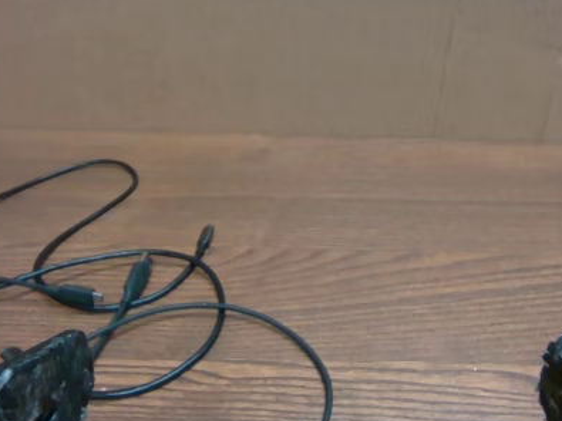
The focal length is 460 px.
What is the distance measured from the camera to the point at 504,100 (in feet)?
1.877

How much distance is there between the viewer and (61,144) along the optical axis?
606 mm

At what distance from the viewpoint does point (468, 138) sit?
0.602 metres

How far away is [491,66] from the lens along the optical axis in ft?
1.814

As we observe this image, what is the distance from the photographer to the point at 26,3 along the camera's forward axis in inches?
22.53

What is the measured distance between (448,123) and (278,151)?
0.756ft

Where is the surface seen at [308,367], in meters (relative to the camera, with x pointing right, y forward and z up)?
(0.018, 0.298, -0.101)

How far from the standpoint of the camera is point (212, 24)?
0.563m

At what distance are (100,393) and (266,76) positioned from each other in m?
0.422

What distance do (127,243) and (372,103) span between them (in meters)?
0.349

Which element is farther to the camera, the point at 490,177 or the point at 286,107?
the point at 286,107

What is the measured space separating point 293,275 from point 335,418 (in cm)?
13.1

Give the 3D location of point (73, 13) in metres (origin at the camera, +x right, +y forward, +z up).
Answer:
(-0.249, 0.573, 0.239)

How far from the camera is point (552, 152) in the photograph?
563 mm

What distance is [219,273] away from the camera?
0.381m

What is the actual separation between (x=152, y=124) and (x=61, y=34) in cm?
14.9

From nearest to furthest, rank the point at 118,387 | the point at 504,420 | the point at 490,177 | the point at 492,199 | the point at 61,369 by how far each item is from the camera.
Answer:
the point at 61,369
the point at 504,420
the point at 118,387
the point at 492,199
the point at 490,177

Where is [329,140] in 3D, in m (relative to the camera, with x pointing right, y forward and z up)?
(0.065, 0.609, 0.093)

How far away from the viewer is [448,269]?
375mm

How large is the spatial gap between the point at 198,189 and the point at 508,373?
1.112ft

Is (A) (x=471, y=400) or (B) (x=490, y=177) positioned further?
(B) (x=490, y=177)

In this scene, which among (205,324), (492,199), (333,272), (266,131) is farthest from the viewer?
(266,131)

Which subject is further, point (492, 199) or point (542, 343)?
point (492, 199)
